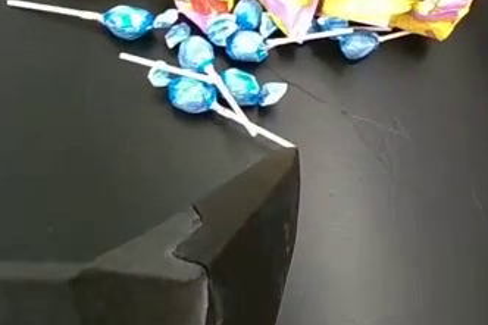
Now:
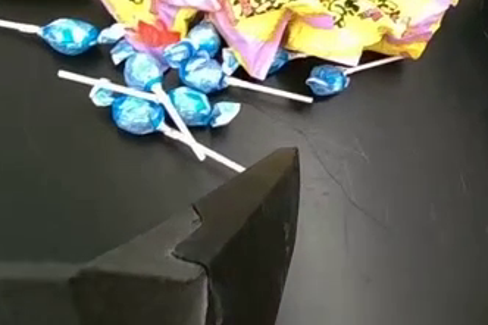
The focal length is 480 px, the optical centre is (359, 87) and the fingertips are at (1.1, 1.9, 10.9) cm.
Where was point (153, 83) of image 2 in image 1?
[206, 64]
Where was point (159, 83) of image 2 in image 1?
[211, 64]
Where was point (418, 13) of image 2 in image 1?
out of view
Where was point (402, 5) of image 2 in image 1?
out of view
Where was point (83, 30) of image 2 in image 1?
[140, 15]
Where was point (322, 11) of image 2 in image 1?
out of view
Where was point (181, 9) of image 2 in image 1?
out of view
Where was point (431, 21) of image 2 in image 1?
[460, 4]
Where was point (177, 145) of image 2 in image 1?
[229, 124]
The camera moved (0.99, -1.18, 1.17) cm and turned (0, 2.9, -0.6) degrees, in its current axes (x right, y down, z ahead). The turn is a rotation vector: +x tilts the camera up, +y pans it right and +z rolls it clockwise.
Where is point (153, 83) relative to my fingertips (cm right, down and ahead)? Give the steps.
Same point in image 1: (206, 64)
Lens distortion: small
With the camera's turn undone = (206, 64) rotated by (0, -2.9, 0.6) degrees = (179, 62)
Shift in x = 179 - 153 = 26 px
Pixels from centre = 179 - 359 = -180 px
Depth = (focal length × move right - pixels from centre × move ahead) / shift = (480 × 0.99 - (-180) × 1.17) / 26 = (475.2 - (-210.6)) / 26 = 685.8 / 26 = 26.4 cm
Right of the camera = (x - centre x) × depth / focal length = (153 - 359) × 26.4 / 480 = -11.3 cm
Down from the camera = (y - centre y) × depth / focal length = (83 - 87) × 26.4 / 480 = -0.2 cm
Offset = (right, down, depth) - fingertips = (-11.3, -0.2, 26.4) - (1.1, 1.9, 10.9) = (-12.4, -2.1, 15.5) cm
Between the fingers? no
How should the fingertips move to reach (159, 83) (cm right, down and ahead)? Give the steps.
Same point in image 1: (211, 64)
Lens distortion: small
With the camera's turn undone = (211, 64) rotated by (0, -2.9, 0.6) degrees = (184, 62)
Shift in x = 184 - 159 = 25 px
Pixels from centre = 184 - 359 = -175 px
Depth = (focal length × move right - pixels from centre × move ahead) / shift = (480 × 0.99 - (-175) × 1.17) / 25 = (475.2 - (-204.75)) / 25 = 679.95 / 25 = 27.2 cm
Right of the camera = (x - centre x) × depth / focal length = (159 - 359) × 27.2 / 480 = -11.3 cm
Down from the camera = (y - centre y) × depth / focal length = (83 - 87) × 27.2 / 480 = -0.2 cm
Offset = (right, down, depth) - fingertips = (-11.3, -0.2, 27.2) - (1.1, 1.9, 10.9) = (-12.4, -2.1, 16.3) cm
Between the fingers? no
